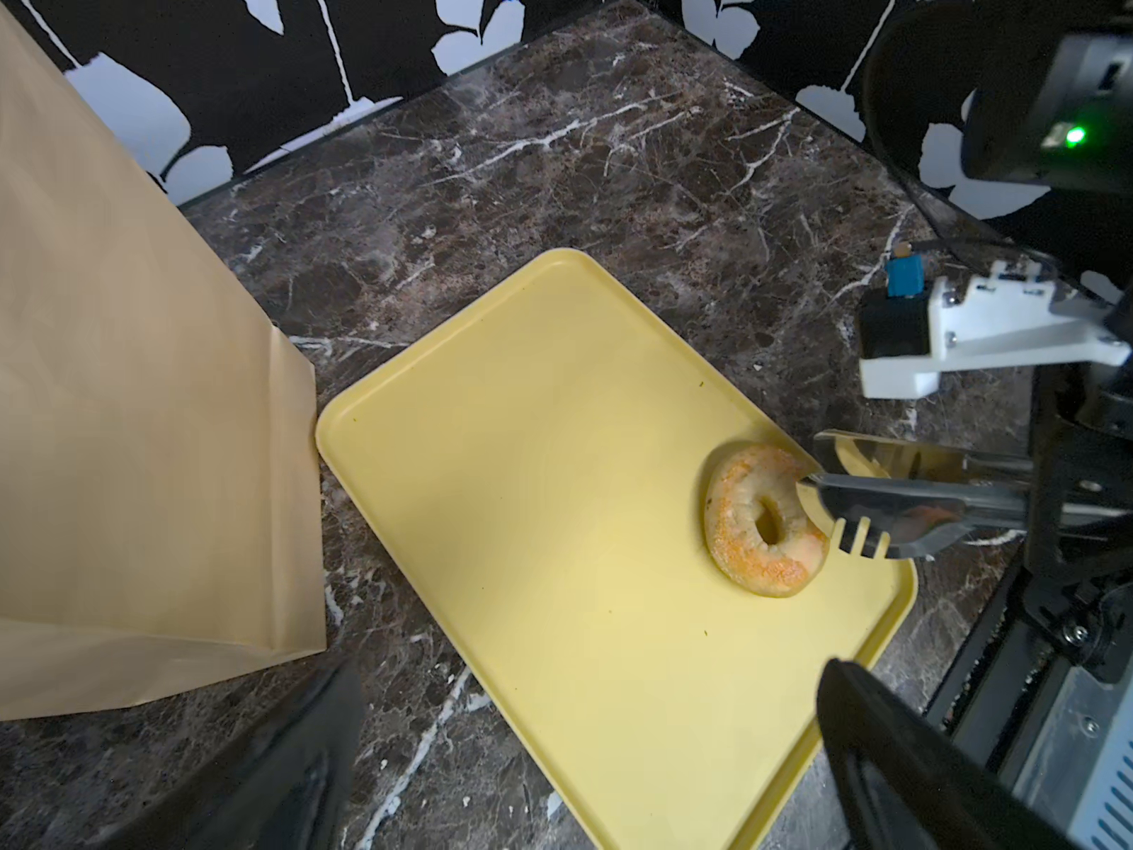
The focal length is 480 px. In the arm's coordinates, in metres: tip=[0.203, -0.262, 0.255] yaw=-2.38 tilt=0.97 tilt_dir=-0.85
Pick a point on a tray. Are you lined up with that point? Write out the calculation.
Tray: at (520, 452)
Spot straight below the gripper: (566, 688)
Error right in the image ≈ -0.038 m
Error up in the image ≈ 0.150 m
Image right, in the arm's axes = (cos(yaw), sin(yaw)) = (cos(-2.38), sin(-2.38)) = (-0.724, -0.690)
Image up, in the arm's axes = (-sin(yaw), cos(yaw)) = (0.690, -0.724)
Move = error right * image right + error up * image up = -0.038 * (-0.724, -0.690) + 0.150 * (0.690, -0.724) = (0.131, -0.082) m
Goal = tip + move = (0.203, -0.262) + (0.131, -0.082) = (0.334, -0.344) m
Length of the move = sqrt(0.131^2 + (-0.082)^2) = 0.155 m
Lined up (within 0.02 m)? 0.155 >= 0.02, so no
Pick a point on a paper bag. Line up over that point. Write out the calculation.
Paper bag: at (119, 473)
Spot straight below the gripper: (566, 688)
Error right in the image ≈ -0.176 m
Error up in the image ≈ 0.067 m
Image right, in the arm's axes = (cos(yaw), sin(yaw)) = (cos(-2.38), sin(-2.38)) = (-0.724, -0.690)
Image up, in the arm's axes = (-sin(yaw), cos(yaw)) = (0.690, -0.724)
Move = error right * image right + error up * image up = -0.176 * (-0.724, -0.690) + 0.067 * (0.690, -0.724) = (0.174, 0.073) m
Goal = tip + move = (0.203, -0.262) + (0.174, 0.073) = (0.377, -0.189) m
Length of the move = sqrt(0.174^2 + 0.073^2) = 0.189 m
Lined up before moving (within 0.02 m)? 0.189 >= 0.02, so no
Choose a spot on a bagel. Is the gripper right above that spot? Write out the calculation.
Bagel: at (765, 544)
Spot straight below the gripper: (566, 688)
Error right in the image ≈ 0.138 m
Error up in the image ≈ 0.083 m
Image right, in the arm's axes = (cos(yaw), sin(yaw)) = (cos(-2.38), sin(-2.38)) = (-0.724, -0.690)
Image up, in the arm's axes = (-sin(yaw), cos(yaw)) = (0.690, -0.724)
Move = error right * image right + error up * image up = 0.138 * (-0.724, -0.690) + 0.083 * (0.690, -0.724) = (-0.043, -0.155) m
Goal = tip + move = (0.203, -0.262) + (-0.043, -0.155) = (0.160, -0.417) m
Length of the move = sqrt((-0.043)^2 + (-0.155)^2) = 0.161 m
Lined up (within 0.02 m)? 0.161 >= 0.02, so no
